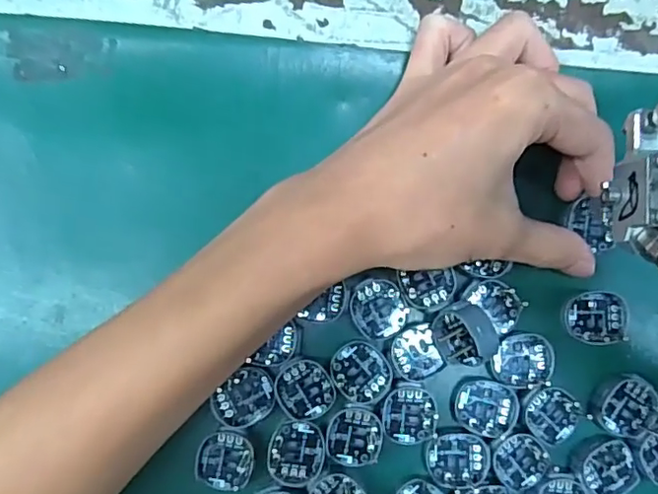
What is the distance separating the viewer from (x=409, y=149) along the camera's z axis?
201 mm

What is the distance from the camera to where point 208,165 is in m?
0.260

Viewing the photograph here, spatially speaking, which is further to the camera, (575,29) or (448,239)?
(575,29)

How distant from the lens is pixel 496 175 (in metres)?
0.204

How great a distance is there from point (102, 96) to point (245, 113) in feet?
0.205

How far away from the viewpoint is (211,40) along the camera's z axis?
0.871 feet

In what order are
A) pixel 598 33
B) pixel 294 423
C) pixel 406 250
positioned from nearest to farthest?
pixel 406 250
pixel 294 423
pixel 598 33

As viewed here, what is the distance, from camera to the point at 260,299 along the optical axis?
7.64 inches

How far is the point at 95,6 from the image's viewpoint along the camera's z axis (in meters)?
0.269

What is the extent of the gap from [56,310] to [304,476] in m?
0.135

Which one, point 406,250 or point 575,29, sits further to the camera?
point 575,29

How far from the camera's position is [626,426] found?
242 mm

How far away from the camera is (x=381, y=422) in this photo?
0.242 metres

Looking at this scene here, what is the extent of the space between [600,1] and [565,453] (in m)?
0.218

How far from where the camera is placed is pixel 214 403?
0.800 feet

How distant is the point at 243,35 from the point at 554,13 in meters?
0.148

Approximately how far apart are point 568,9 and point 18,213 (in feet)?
0.897

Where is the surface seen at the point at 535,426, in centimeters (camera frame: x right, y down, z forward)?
(9.5, 8.2, 24.2)

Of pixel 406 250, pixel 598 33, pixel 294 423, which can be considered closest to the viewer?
pixel 406 250

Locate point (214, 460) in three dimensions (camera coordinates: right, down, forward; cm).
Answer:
(-5.1, 9.5, 24.2)

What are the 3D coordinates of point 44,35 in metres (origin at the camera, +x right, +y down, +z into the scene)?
(-0.124, -0.092, 0.260)

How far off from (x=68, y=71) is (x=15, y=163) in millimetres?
47

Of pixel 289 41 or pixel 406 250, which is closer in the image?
pixel 406 250
